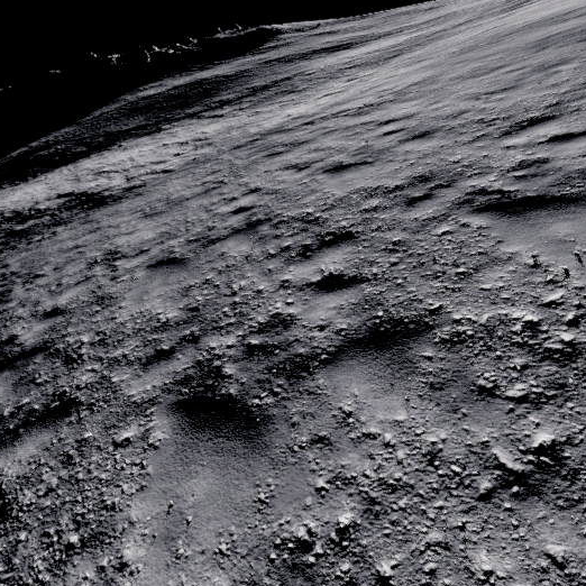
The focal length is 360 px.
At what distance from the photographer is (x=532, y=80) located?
7.72 m

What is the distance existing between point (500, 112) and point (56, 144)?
1655 inches

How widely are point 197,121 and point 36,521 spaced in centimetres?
2804

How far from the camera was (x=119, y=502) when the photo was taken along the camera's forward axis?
10.2 feet

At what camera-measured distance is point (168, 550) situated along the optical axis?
8.62 feet

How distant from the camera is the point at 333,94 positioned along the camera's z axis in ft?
58.0

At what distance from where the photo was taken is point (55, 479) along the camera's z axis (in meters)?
3.63

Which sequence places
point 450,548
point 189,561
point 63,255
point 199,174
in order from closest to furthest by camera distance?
point 450,548 → point 189,561 → point 63,255 → point 199,174

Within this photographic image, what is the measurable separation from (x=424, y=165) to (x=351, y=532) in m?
5.58

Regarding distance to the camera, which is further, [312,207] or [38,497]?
[312,207]

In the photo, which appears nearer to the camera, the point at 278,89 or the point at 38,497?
the point at 38,497

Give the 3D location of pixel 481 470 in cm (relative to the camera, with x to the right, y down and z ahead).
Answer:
(116, 108, 220)

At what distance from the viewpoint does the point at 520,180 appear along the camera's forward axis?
4510mm

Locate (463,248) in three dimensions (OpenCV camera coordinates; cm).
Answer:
(189, -50, 387)

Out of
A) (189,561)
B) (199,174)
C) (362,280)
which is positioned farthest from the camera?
(199,174)

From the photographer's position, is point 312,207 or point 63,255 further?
point 63,255

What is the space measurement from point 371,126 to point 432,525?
31.6 ft

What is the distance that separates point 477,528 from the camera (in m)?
2.00

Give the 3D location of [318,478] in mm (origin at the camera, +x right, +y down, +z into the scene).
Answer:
(184, 1293, 2579)

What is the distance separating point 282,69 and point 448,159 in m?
38.3

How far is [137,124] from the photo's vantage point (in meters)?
35.0

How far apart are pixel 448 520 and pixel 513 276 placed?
87.3 inches

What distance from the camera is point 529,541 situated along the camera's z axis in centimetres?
187
